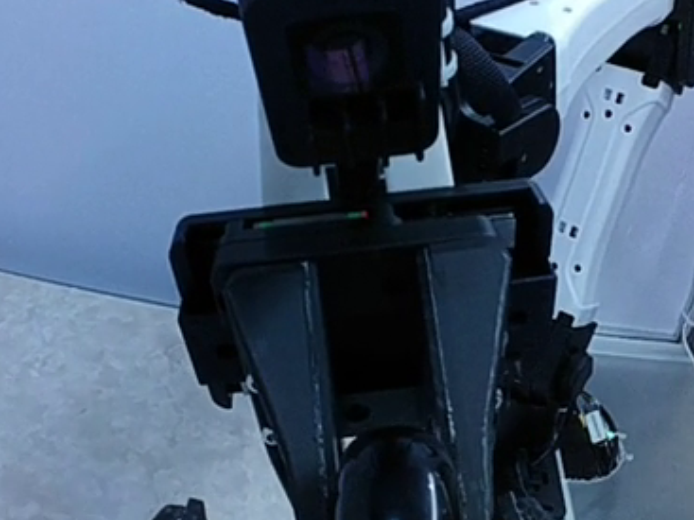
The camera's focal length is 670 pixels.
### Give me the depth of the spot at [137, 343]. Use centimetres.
About 65.0 cm from the camera.

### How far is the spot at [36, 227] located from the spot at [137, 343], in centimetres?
approx 25.5 cm

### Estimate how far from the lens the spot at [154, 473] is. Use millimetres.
Approximately 503 mm.

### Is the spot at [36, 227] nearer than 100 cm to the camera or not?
yes

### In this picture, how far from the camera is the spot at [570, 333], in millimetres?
The spot at [570, 333] sits about 487 mm away.

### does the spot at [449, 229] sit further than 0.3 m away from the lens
no

